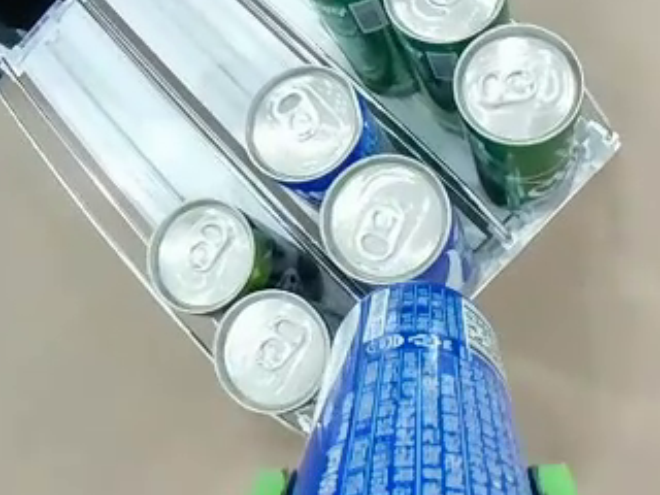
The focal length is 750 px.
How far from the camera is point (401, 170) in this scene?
0.940 feet

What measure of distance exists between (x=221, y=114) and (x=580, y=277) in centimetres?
24.4

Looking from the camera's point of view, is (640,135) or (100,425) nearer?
(640,135)

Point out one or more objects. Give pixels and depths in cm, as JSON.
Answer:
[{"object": "dispenser", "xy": [147, 81], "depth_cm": 49.1}, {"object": "blue can", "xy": [403, 413], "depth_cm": 14.3}]

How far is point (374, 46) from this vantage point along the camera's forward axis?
360mm

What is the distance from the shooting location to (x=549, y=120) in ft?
0.91

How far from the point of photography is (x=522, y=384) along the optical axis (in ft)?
1.30

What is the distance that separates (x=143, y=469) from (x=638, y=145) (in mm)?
363

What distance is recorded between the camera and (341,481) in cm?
12.4

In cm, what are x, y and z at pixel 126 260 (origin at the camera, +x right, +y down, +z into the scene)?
(-13.4, 0.8, 47.7)

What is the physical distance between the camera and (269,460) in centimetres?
43.0

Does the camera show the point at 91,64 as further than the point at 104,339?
Yes

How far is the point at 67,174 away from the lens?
19.75 inches

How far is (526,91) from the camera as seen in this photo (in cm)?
28.0

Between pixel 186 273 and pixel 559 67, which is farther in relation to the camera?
pixel 186 273

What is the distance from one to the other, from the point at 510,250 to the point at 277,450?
0.590 feet

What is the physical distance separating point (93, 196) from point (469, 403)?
39.8 centimetres

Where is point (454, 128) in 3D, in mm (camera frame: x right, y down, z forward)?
(71, -68, 418)
